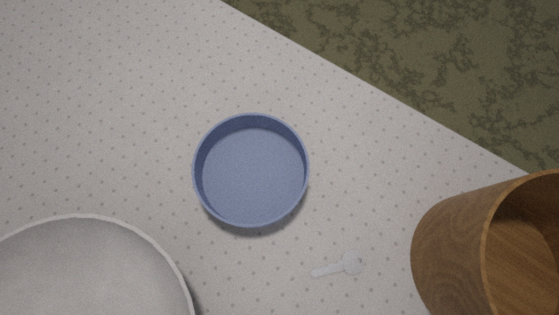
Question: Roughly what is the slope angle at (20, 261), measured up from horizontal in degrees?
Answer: 53

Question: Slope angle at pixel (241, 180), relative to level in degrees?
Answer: 0

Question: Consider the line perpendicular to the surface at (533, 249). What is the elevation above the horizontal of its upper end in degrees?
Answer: 90

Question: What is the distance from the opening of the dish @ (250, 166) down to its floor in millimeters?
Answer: 26

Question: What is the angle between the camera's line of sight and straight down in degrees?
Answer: 17

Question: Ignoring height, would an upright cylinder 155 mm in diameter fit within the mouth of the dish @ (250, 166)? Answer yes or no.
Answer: No

